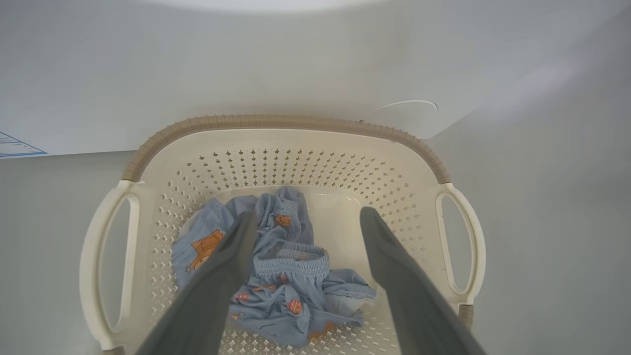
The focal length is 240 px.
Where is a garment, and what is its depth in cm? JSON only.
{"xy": [298, 299], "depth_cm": 26.0}
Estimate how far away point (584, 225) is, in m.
0.479
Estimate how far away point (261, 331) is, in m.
0.269
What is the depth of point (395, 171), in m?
0.290
